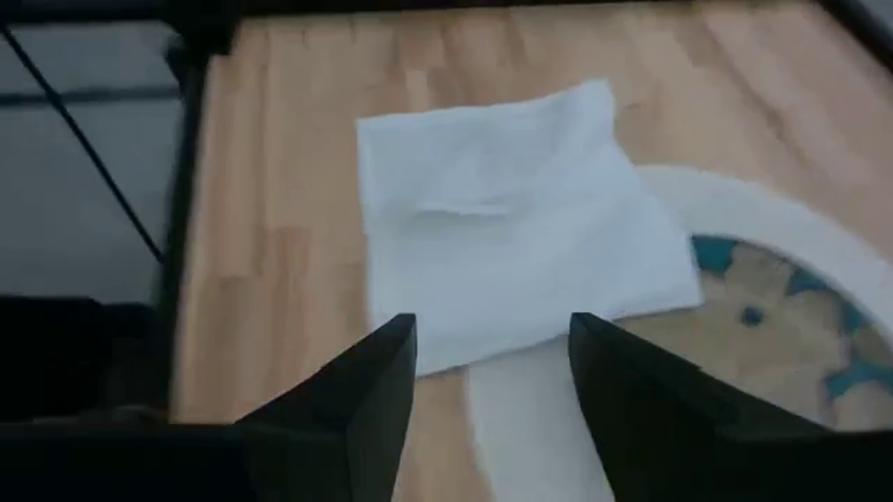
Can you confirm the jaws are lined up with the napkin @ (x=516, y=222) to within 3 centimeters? No.
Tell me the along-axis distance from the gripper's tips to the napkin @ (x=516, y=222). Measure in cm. 25.4 centimeters.
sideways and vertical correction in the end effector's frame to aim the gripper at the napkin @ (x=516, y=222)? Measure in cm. Right by 4.3 centimeters, down by 4.9 centimeters.
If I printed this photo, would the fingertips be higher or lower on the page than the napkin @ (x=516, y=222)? Lower.
